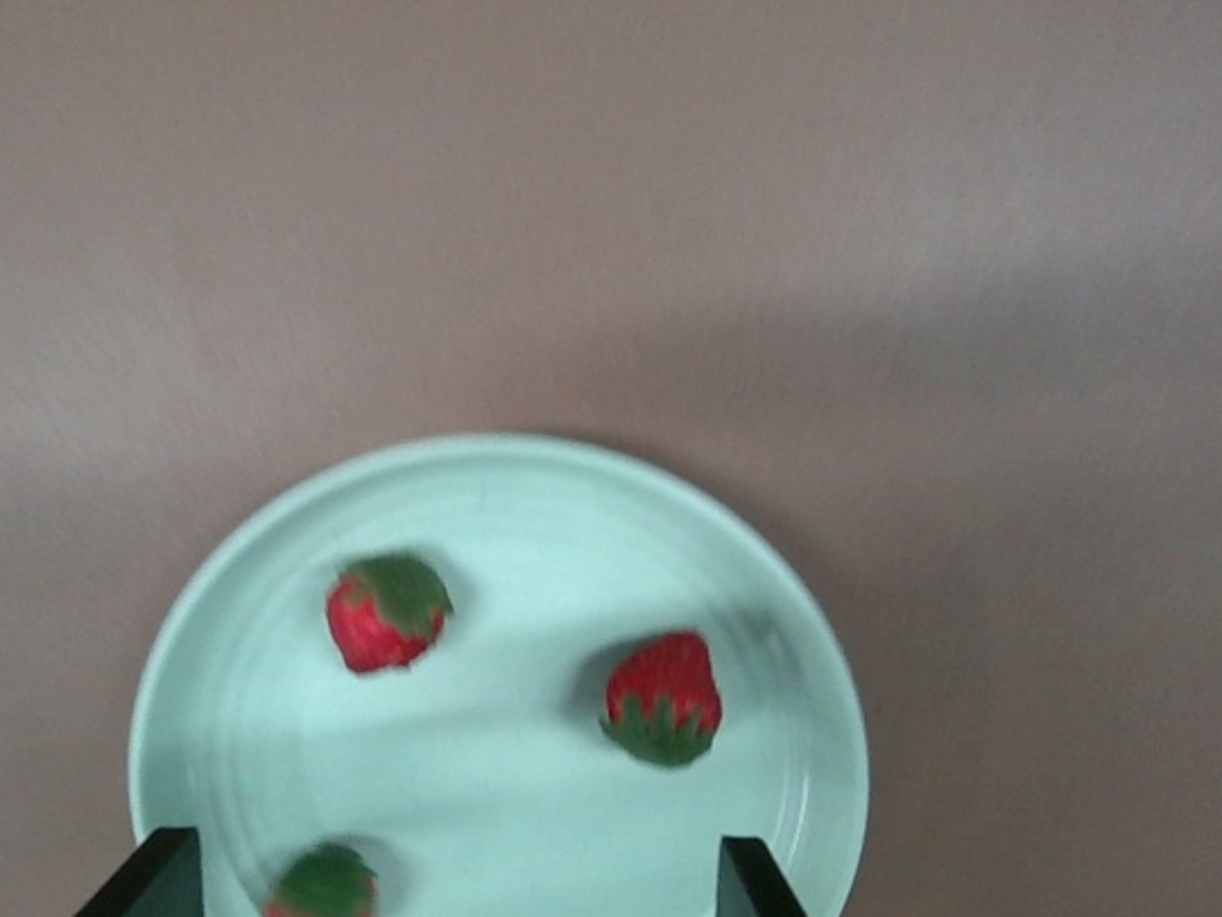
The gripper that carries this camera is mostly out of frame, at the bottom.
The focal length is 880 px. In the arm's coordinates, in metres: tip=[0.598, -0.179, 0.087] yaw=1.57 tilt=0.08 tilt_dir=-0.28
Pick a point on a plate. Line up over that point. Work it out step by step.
Plate: at (175, 678)
Where the gripper would land: (488, 712)
Error right in the image ~ -0.083 m
Error up in the image ~ 0.017 m
Image right, in the arm's axes = (cos(yaw), sin(yaw)) = (cos(1.57), sin(1.57)) = (0.001, 1.000)
Image up, in the arm's axes = (-sin(yaw), cos(yaw)) = (-1.000, 0.001)
Move = error right * image right + error up * image up = -0.083 * (0.001, 1.000) + 0.017 * (-1.000, 0.001) = (-0.017, -0.083) m
New position = tip + move = (0.598, -0.179) + (-0.017, -0.083) = (0.581, -0.262) m
Length of the move = sqrt((-0.017)**2 + (-0.083)**2) = 0.085 m
Lined up to begin with (within 0.02 m)? 0.085 >= 0.02, so no
